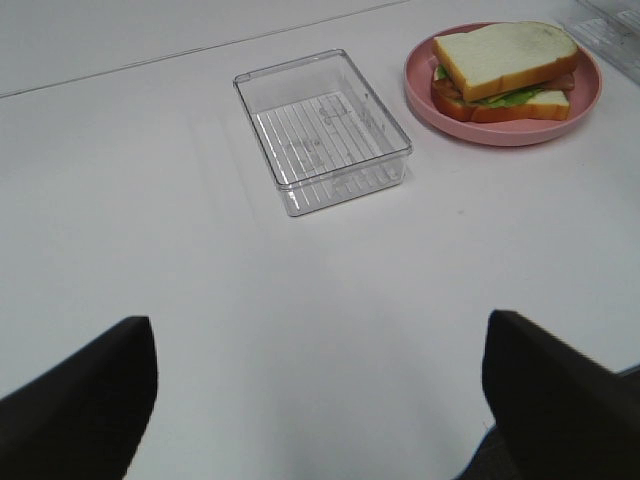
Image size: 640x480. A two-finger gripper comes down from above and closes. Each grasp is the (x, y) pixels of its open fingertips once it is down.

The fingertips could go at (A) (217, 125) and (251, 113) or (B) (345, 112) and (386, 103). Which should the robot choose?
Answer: B

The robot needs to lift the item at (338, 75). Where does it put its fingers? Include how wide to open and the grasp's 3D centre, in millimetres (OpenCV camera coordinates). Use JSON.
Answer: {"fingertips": [[244, 165], [279, 150]], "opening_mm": 40, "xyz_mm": [-58, -62, 509]}

